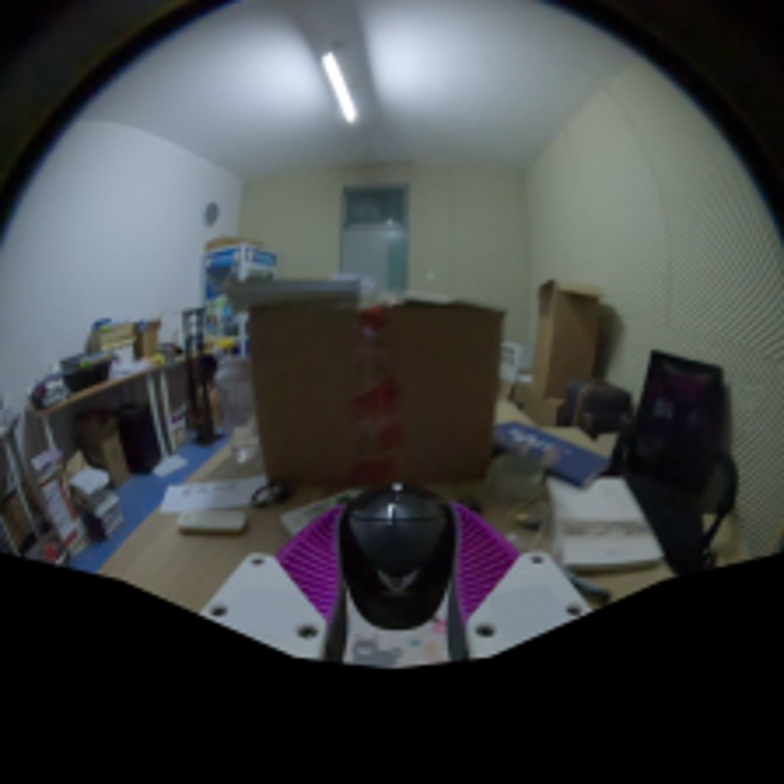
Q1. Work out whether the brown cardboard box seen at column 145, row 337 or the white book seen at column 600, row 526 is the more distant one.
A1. brown cardboard box

